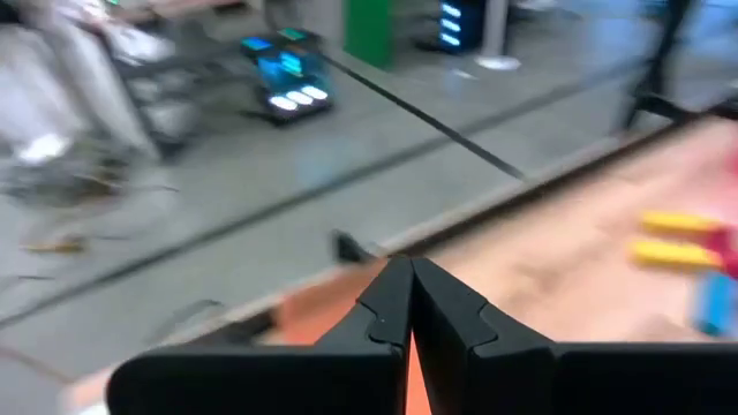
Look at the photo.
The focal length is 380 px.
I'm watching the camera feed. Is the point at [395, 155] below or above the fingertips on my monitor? above
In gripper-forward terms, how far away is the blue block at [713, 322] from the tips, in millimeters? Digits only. 199
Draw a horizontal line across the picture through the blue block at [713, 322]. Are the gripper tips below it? no
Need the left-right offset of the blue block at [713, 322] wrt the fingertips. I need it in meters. 0.313 right
